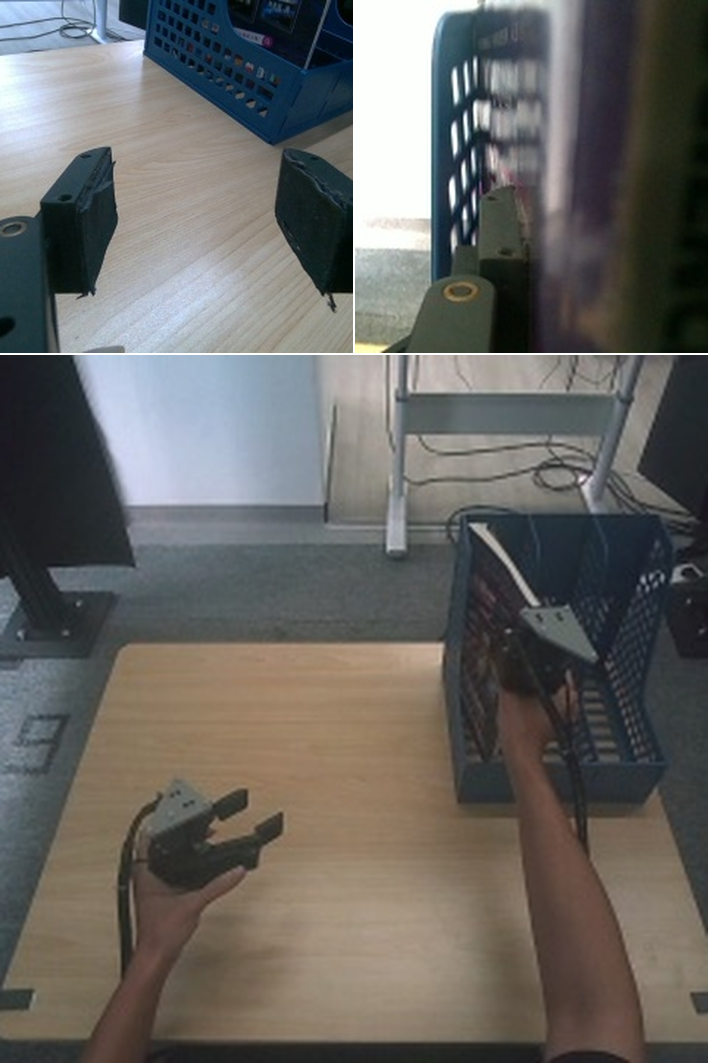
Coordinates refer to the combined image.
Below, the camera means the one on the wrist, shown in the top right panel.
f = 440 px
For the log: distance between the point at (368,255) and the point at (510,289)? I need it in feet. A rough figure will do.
approximately 5 feet
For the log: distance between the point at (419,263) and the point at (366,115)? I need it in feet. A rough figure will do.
approximately 2 feet
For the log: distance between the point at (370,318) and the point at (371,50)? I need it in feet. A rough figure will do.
approximately 3 feet
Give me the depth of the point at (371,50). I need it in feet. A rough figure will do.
approximately 5 feet
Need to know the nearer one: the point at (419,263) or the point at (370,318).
the point at (370,318)
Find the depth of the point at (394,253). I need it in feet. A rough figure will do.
approximately 5 feet
